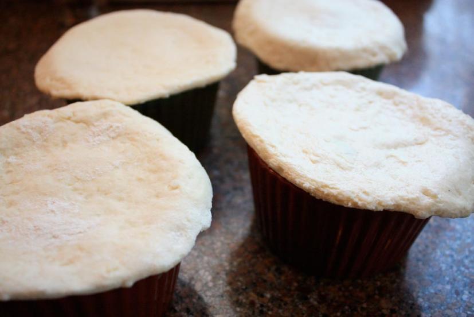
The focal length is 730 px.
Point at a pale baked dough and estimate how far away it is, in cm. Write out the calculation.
Location: (136, 58)
Edge pixels: (36, 68), (234, 47)
Span in the image = √((234 − 36)² + (68 − 47)²) = 199 px
Real span ≈ 11.3 cm
Distance = focal length × real span ÷ span in the image = 730 × 11.3 ÷ 199 = 41.5 cm
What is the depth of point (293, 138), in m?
0.347
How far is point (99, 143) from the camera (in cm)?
34.5
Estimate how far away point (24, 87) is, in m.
0.475
